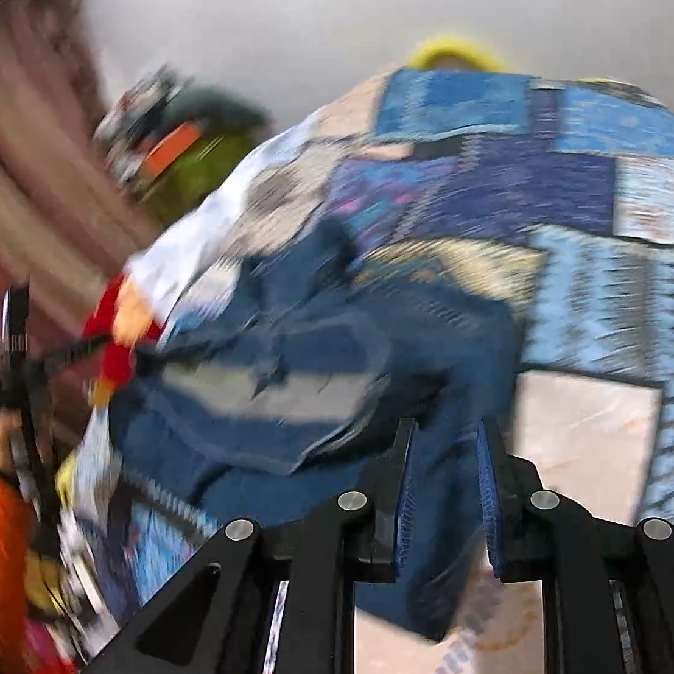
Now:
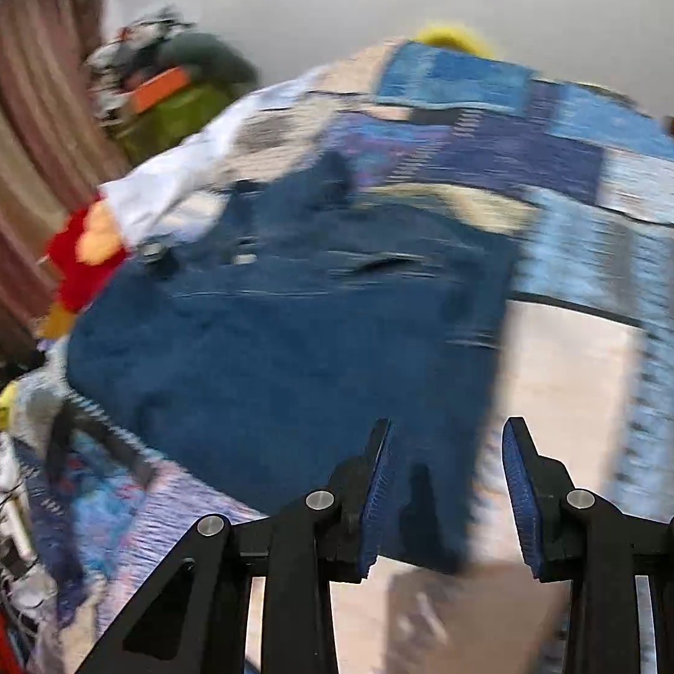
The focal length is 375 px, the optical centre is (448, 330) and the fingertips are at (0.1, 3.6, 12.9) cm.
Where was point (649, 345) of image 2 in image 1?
[668, 410]
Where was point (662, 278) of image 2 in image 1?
out of view
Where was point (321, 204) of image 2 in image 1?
[323, 281]
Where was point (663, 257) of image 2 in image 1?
out of view
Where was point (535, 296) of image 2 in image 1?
[544, 367]
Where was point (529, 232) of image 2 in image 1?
[534, 289]
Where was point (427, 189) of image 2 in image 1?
[426, 249]
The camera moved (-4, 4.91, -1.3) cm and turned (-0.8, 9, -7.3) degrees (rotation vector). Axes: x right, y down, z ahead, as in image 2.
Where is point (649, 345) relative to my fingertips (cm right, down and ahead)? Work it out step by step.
Same point in image 1: (668, 410)
Lens distortion: too large to triangulate
Estimated depth ≈ 22.1 cm
Right of the camera ≈ 13.2 cm
Down from the camera ≈ 1.0 cm
Offset = (right, down, depth) - fingertips = (13.2, 1.0, 22.1) - (0.1, 3.6, 12.9) = (13.1, -2.6, 9.2) cm
Between the fingers? no
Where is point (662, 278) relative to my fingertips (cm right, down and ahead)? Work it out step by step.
Same point in image 1: out of view, so can't triangulate
Estimated depth ≈ 27.2 cm
Right of the camera ≈ 17.6 cm
Down from the camera ≈ -4.3 cm
Offset = (right, down, depth) - fingertips = (17.6, -4.3, 27.2) - (0.1, 3.6, 12.9) = (17.5, -7.9, 14.3) cm
Between the fingers? no
